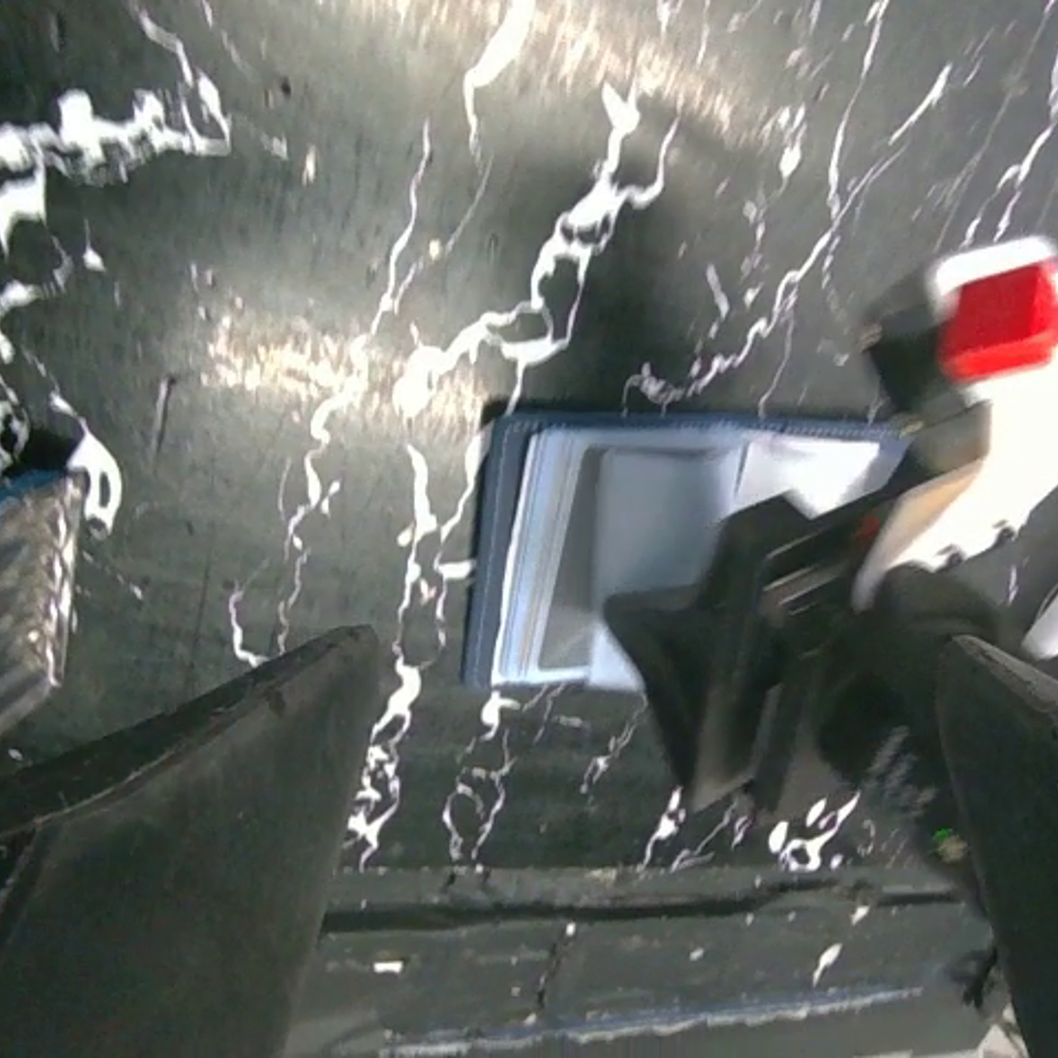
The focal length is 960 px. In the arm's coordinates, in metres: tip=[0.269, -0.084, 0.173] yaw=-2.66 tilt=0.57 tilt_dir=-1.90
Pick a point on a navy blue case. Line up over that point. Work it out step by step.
Navy blue case: pixel (508, 446)
Spot straight below the gripper: (428, 366)
Gap right in the picture: about 0.021 m
Gap up in the picture: about -0.028 m
Picture right, in the arm's axes = (cos(yaw), sin(yaw)) = (cos(-2.66), sin(-2.66)) = (-0.886, -0.463)
Picture up, in the arm's axes = (-sin(yaw), cos(yaw)) = (0.463, -0.886)
Move = gap right * picture right + gap up * picture up = 0.021 * (-0.886, -0.463) + (-0.028) * (0.463, -0.886) = (-0.032, 0.015) m
Goal = tip + move = (0.269, -0.084) + (-0.032, 0.015) = (0.237, -0.069) m
Length of the move = sqrt((-0.032)^2 + 0.015^2) = 0.035 m
Lined up to begin with (within 0.02 m)? 0.035 >= 0.02, so no
